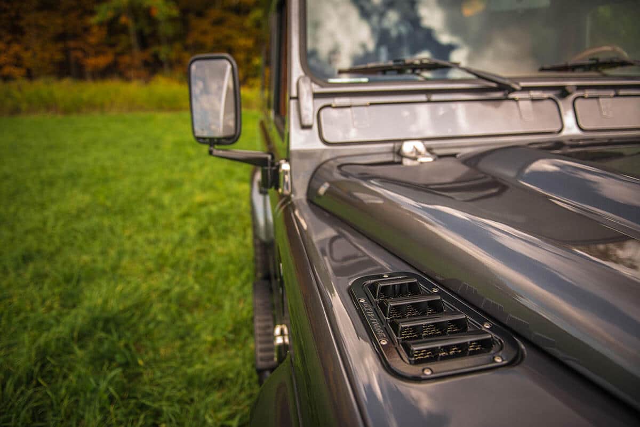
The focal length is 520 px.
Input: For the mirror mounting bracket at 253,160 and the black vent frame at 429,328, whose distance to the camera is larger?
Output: mirror mounting bracket
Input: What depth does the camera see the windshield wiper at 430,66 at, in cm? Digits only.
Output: 108
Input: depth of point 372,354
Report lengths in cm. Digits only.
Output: 61
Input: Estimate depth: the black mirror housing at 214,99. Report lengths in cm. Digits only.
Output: 102
